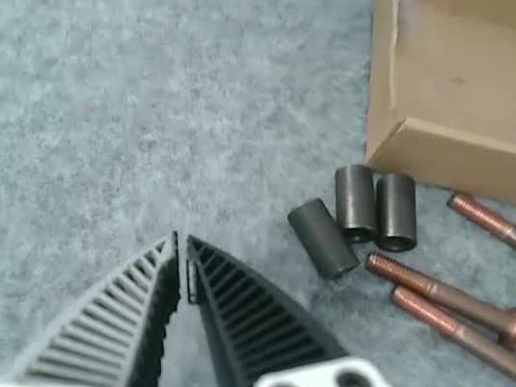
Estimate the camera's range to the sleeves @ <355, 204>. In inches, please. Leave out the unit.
7.4
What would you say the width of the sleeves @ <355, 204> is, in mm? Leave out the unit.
17
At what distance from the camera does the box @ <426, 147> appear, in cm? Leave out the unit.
19.3
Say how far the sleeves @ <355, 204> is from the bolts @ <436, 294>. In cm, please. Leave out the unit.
4.8
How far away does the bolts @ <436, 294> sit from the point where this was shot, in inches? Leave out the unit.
7.1
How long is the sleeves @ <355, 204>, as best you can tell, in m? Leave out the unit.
0.034
